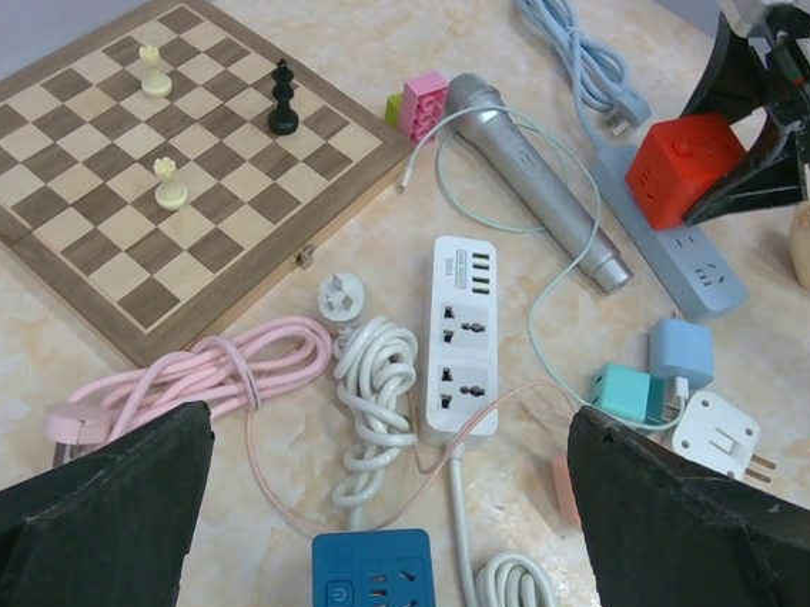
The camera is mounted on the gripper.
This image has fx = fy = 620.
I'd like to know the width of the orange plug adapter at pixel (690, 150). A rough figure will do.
About 6 centimeters
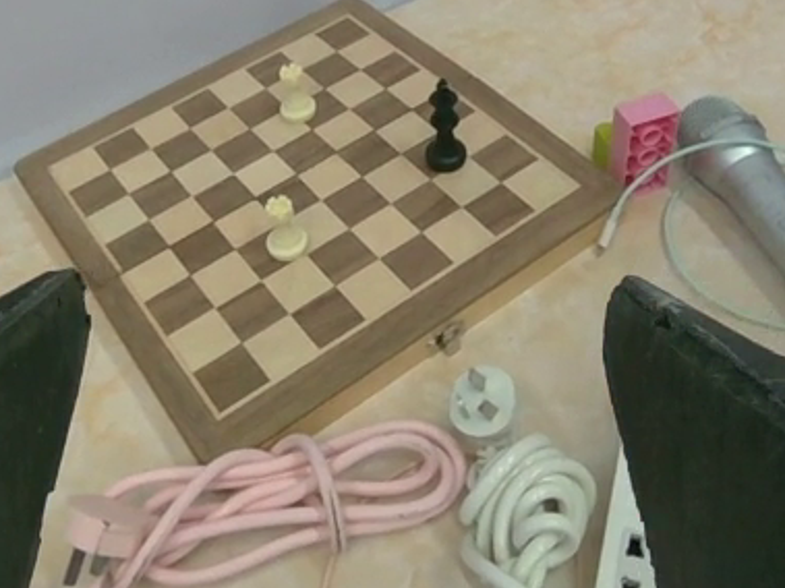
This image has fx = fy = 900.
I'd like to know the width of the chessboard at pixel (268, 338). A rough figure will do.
About 29 centimeters
